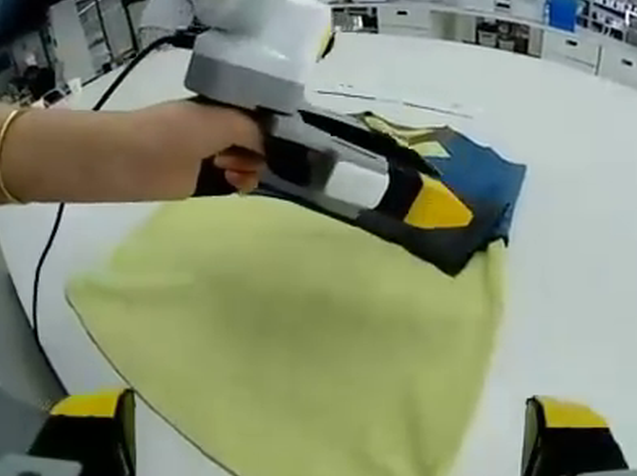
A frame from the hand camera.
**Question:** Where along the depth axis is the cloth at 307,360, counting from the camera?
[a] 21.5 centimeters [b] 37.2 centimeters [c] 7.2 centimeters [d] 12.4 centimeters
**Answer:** a

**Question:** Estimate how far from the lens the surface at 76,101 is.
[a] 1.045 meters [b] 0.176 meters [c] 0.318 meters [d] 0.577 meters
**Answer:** a

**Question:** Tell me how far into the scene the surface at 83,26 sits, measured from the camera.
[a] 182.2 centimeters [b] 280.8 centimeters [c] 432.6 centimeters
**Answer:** c

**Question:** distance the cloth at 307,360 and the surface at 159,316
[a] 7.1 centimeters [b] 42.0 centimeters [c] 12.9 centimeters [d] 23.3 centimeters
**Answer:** c

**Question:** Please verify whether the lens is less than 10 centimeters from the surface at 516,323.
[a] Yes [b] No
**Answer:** b

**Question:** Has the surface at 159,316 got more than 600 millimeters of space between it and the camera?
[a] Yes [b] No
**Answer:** b

